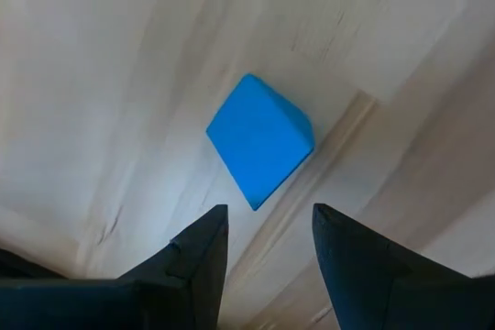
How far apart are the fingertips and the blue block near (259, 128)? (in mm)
34 mm
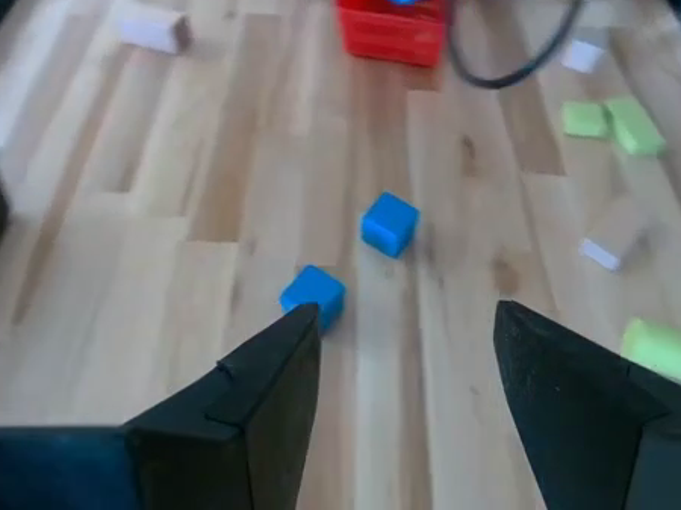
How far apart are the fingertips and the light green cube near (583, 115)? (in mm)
401 mm
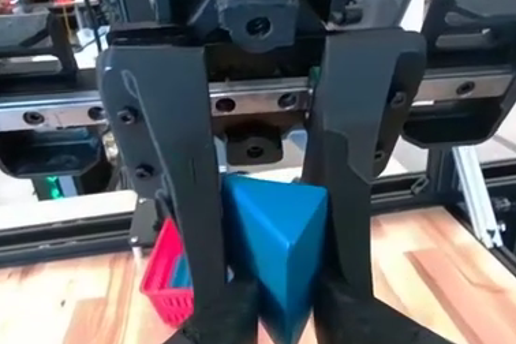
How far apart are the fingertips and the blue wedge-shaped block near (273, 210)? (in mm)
23 mm
